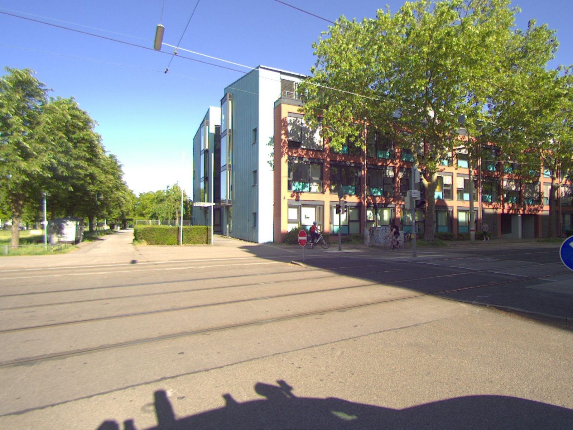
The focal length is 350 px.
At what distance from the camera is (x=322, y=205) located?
28.1 m

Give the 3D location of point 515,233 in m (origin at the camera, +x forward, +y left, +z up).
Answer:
(39.82, -26.31, -1.99)

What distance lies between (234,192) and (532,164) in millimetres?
28946

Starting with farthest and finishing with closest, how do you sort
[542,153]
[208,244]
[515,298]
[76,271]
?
[542,153], [208,244], [76,271], [515,298]

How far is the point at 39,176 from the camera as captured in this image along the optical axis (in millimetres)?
19170

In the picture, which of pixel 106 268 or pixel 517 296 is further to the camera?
pixel 106 268

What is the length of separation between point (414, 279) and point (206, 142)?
3697 cm

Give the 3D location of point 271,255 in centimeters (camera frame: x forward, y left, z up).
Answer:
(1718, 73, -190)

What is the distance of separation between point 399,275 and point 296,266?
350 cm

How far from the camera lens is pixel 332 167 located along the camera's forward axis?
33.6 metres

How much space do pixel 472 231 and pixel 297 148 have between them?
19.4 metres

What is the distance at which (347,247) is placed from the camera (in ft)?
75.6

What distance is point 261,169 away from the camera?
27.4 metres

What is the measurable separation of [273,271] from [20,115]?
17240 mm

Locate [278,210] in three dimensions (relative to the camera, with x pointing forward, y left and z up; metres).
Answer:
(26.61, 0.63, 0.30)

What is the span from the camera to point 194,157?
48.4 meters

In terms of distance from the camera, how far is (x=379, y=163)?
102 feet

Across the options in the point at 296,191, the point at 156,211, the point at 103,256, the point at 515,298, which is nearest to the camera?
the point at 515,298

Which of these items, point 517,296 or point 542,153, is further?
point 542,153

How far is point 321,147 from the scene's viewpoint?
28.2m

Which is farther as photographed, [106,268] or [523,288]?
[106,268]

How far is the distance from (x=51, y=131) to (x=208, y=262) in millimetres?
12343

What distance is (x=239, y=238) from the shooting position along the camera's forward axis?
29.2 meters
